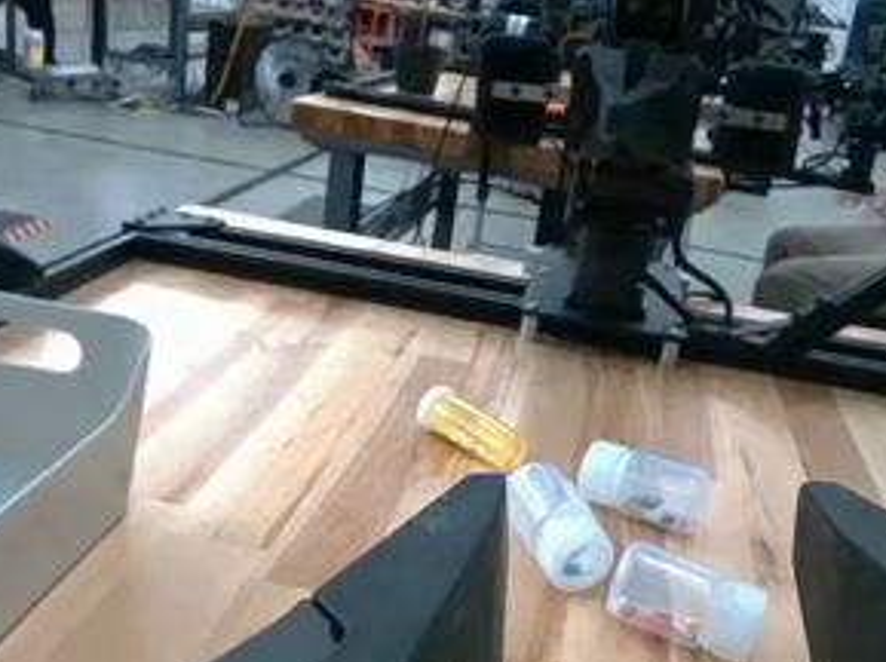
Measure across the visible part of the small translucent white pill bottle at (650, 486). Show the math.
Physical size ≈ 6.6 cm
Edge pixels: (584, 465), (707, 505)
Size in pixels = sqrt((707 - 584)^2 + (505 - 465)^2) = 129 px
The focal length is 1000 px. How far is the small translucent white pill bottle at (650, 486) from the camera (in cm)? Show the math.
Depth = focal length * physical size / size in pixels = 1000 * 6.6 / 129 = 51.2 cm
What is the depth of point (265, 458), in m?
0.510
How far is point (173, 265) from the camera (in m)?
0.771
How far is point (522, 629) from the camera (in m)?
0.411
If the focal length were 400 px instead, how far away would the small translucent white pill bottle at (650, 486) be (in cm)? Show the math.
Depth = focal length * physical size / size in pixels = 400 * 6.6 / 129 = 20.5 cm
